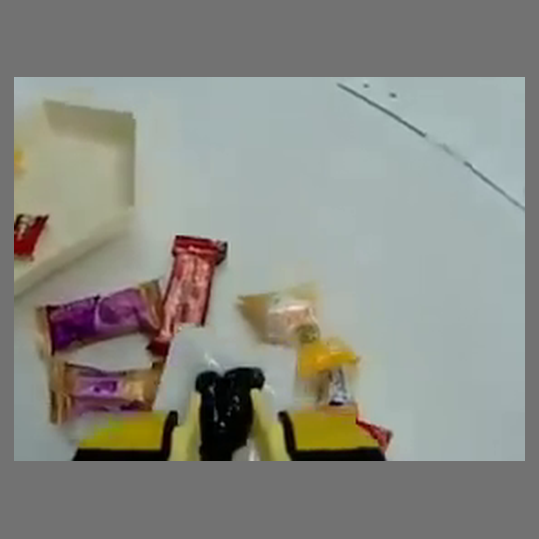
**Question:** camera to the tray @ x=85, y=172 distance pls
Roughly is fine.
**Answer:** 29 centimeters

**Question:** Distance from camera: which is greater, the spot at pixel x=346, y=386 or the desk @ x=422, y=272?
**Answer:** the desk @ x=422, y=272

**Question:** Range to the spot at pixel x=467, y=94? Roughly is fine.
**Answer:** 47 centimeters

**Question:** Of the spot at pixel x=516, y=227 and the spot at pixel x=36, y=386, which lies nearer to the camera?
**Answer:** the spot at pixel x=36, y=386

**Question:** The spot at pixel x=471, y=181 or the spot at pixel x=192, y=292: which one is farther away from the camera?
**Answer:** the spot at pixel x=471, y=181

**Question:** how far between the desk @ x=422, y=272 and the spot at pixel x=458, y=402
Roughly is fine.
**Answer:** 10 centimeters

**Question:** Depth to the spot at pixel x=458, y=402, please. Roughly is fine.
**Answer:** 22 centimeters

